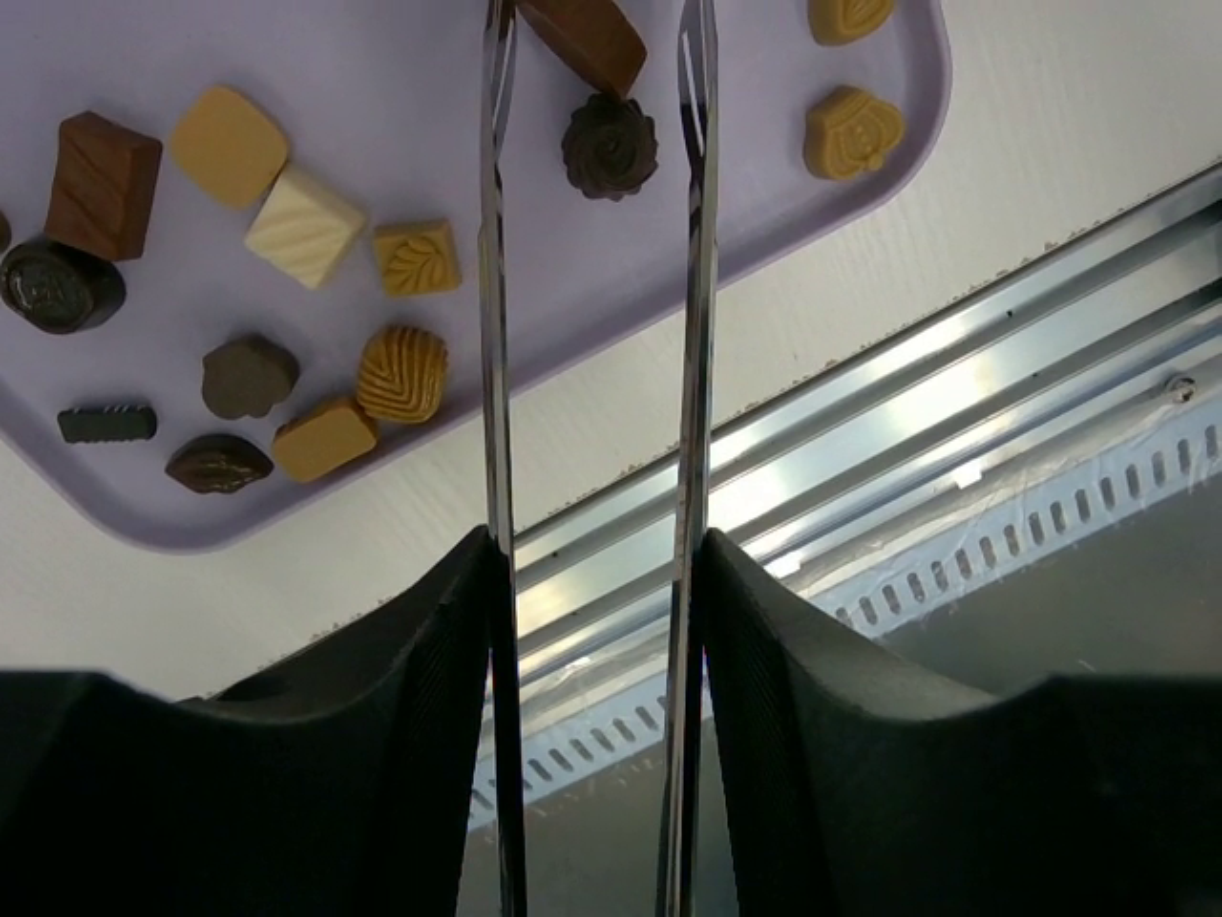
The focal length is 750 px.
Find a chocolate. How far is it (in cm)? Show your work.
Pixel: (401, 369)
Edges: (396, 423), (408, 325)
Apparent span = √((408 − 396)² + (423 − 325)²) = 99 px
True span ≈ 3.2 cm
Distance = focal length × true span ÷ apparent span = 750 × 3.2 ÷ 99 = 24.2 cm
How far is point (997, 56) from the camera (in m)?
0.228
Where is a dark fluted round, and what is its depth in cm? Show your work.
Pixel: (611, 148)
Edges: (562, 146), (657, 146)
Apparent span = 657 − 562 = 95 px
True span ≈ 2.8 cm
Distance = focal length × true span ÷ apparent span = 750 × 2.8 ÷ 95 = 22.1 cm
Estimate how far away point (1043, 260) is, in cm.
26.3
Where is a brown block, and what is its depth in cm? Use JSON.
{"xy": [583, 39], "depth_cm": 19.5}
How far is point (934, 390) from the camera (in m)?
0.281
